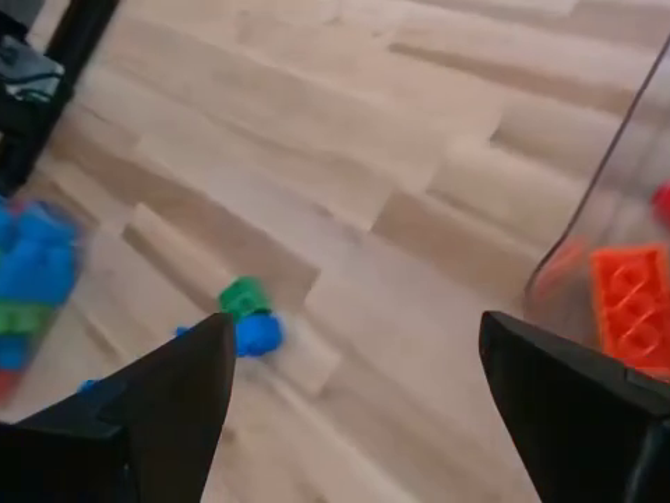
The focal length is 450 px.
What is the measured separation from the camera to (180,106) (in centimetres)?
47.2

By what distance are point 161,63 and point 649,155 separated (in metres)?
0.475

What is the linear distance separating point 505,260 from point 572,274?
0.039 m

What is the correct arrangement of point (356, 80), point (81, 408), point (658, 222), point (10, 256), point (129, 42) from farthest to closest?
point (129, 42) > point (10, 256) > point (356, 80) > point (658, 222) > point (81, 408)

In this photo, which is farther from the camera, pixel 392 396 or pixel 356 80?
pixel 356 80

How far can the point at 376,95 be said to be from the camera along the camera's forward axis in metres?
0.366

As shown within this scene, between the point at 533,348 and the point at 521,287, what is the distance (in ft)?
0.722

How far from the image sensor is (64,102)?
57.3 centimetres

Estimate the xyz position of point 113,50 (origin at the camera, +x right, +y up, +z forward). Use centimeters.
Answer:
(-27.8, 25.1, 55.4)

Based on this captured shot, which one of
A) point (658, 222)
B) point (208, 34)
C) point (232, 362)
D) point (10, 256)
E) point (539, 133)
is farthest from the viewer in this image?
point (208, 34)

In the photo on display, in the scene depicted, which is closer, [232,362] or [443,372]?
[232,362]

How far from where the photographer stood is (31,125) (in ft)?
1.843

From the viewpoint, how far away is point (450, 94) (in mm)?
338

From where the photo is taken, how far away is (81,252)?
49.7cm

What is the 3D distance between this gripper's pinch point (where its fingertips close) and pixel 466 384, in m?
0.209

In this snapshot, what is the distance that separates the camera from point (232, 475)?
35.2 centimetres

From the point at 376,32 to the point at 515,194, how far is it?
18.6cm

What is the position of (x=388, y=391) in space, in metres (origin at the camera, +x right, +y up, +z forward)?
(0.037, -0.097, 0.313)

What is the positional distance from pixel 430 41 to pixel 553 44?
3.50 inches

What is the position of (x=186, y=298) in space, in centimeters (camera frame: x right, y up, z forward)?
(-13.7, -4.3, 41.2)

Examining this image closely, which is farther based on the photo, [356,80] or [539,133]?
[356,80]

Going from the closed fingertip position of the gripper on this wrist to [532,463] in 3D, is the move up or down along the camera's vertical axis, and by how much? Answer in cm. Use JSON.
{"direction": "down", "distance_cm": 2.1}

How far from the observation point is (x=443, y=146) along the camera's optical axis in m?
0.332

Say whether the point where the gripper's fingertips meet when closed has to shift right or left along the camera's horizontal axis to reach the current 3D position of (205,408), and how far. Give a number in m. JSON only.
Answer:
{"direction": "left", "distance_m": 0.031}

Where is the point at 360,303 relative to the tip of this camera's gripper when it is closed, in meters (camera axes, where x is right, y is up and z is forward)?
(0.012, -0.020, 0.226)

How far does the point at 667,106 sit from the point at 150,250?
1.412ft

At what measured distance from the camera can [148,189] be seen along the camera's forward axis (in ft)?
1.532
